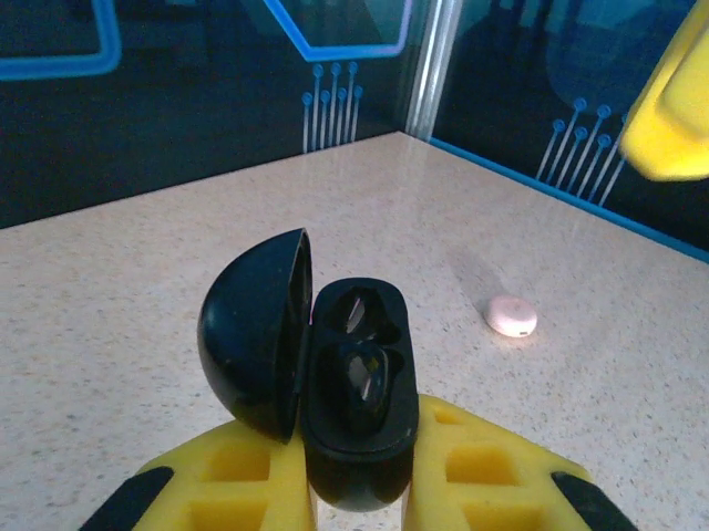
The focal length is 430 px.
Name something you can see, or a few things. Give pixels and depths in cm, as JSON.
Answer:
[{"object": "charging case", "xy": [357, 478], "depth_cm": 6.7}, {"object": "lid", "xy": [254, 337], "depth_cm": 6.5}]

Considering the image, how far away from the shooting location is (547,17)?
2.135 ft

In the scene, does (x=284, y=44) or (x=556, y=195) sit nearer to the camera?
(x=284, y=44)

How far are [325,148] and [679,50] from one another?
0.624 meters

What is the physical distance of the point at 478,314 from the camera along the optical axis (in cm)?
42.1

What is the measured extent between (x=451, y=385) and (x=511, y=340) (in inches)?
3.49

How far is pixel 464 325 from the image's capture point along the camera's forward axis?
407 millimetres

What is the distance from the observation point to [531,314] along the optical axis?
40.0 cm

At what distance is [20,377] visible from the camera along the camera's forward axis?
303 millimetres

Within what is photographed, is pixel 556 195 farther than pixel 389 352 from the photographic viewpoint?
Yes

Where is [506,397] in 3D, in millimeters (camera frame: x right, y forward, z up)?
(122, 343, -106)

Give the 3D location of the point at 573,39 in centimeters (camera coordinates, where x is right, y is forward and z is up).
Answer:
(32.7, 63.7, 33.7)

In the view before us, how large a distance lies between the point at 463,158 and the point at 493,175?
0.097 meters

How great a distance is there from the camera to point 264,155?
25.22 inches

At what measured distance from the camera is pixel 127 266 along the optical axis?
41.7 cm

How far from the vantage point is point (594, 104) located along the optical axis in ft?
2.122

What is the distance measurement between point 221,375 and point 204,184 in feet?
1.808

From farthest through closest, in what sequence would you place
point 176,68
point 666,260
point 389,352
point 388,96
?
point 388,96 → point 666,260 → point 176,68 → point 389,352
